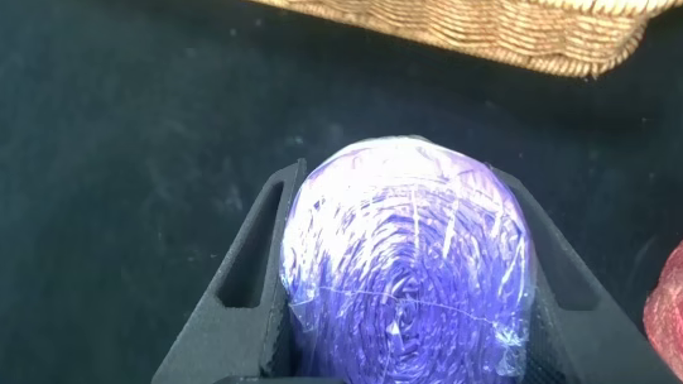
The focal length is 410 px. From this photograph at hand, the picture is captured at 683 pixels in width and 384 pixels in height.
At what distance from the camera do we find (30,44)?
31.4 centimetres

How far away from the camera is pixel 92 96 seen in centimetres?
28.9

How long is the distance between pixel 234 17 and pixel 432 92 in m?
0.134

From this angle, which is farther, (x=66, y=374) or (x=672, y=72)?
(x=66, y=374)

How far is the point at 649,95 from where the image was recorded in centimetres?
17.9

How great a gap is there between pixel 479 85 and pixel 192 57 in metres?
0.177

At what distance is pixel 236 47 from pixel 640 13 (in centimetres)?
20.6

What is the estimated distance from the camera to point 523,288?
3.18 inches

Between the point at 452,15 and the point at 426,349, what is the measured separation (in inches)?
5.85

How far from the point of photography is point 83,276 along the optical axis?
27.7 centimetres

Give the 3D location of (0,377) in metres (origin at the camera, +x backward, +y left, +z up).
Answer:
(-0.293, 0.237, -0.129)

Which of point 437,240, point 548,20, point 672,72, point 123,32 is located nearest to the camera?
point 437,240

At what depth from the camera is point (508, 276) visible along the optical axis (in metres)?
0.080

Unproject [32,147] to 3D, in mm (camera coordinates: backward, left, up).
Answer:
(-303, 222, 32)

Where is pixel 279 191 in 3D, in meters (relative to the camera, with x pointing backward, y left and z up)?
(-0.110, 0.016, 0.000)

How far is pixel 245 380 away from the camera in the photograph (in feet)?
0.205

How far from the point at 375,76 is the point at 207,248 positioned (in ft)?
0.459

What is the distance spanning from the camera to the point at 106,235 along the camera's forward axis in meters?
0.274

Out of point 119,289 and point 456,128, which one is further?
point 119,289

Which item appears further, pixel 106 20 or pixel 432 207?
pixel 106 20

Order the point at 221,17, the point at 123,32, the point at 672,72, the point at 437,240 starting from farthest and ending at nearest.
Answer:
1. the point at 123,32
2. the point at 221,17
3. the point at 672,72
4. the point at 437,240

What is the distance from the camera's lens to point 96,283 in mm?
273

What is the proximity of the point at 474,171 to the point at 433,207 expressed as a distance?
13mm
